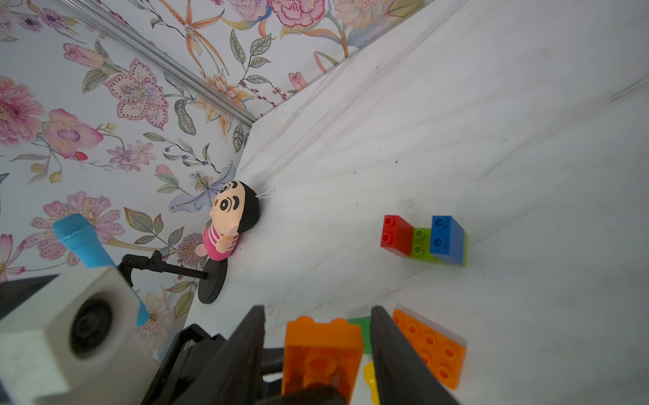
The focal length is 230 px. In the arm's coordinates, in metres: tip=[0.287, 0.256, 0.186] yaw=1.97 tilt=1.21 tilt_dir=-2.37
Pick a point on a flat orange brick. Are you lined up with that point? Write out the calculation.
Flat orange brick: pixel (430, 345)
Where the gripper would land if lowered straight down: (447, 342)
Gap right in the image ≈ -0.015 m
Gap up in the image ≈ -0.001 m
Image right, in the arm's axes = (cos(yaw), sin(yaw)) = (cos(1.97), sin(1.97)) = (-0.389, 0.921)
Image up, in the arm's axes = (-sin(yaw), cos(yaw)) = (-0.921, -0.389)
Move = gap right × image right + gap up × image up = -0.015 × (-0.389, 0.921) + (-0.001) × (-0.921, -0.389) = (0.007, -0.013) m
New position = tip + move = (0.287, 0.256) + (0.007, -0.013) = (0.294, 0.243) m
Length of the move = √(0.007² + (-0.013)²) = 0.015 m
Lined up (within 0.02 m)? 0.015 < 0.02, so yes
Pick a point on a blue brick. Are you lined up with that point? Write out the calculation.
Blue brick: pixel (447, 241)
Where the gripper would land if lowered straight down: (447, 342)
Gap right in the image ≈ 0.030 m
Gap up in the image ≈ 0.063 m
Image right, in the arm's axes = (cos(yaw), sin(yaw)) = (cos(1.97), sin(1.97)) = (-0.389, 0.921)
Image up, in the arm's axes = (-sin(yaw), cos(yaw)) = (-0.921, -0.389)
Move = gap right × image right + gap up × image up = 0.030 × (-0.389, 0.921) + 0.063 × (-0.921, -0.389) = (-0.070, 0.003) m
New position = tip + move = (0.287, 0.256) + (-0.070, 0.003) = (0.217, 0.259) m
Length of the move = √((-0.070)² + 0.003²) = 0.070 m
Lined up (within 0.02 m)? 0.070 ≥ 0.02, so no
